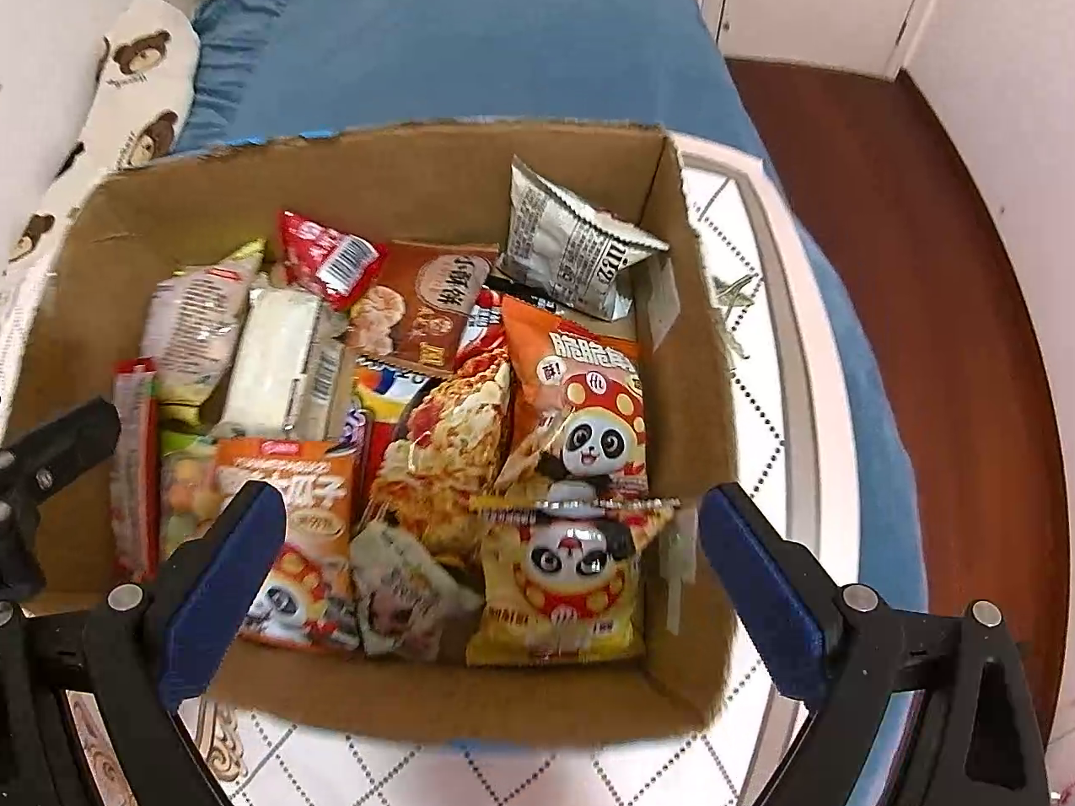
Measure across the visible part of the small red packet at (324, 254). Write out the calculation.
True size ≈ 3.8 cm
Edge pixels: (311, 292), (334, 228)
Size in pixels = √((334 - 311)² + (292 - 228)²) = 68 px
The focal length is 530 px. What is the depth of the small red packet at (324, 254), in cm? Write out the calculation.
Distance from the camera = focal length · true size / size in pixels = 530 · 3.8 / 68 = 29.6 cm
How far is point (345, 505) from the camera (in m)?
0.217
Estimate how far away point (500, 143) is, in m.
0.232
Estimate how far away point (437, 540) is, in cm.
22.1
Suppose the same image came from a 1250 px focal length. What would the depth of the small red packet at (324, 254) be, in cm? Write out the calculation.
Distance from the camera = focal length · true size / size in pixels = 1250 · 3.8 / 68 = 69.9 cm
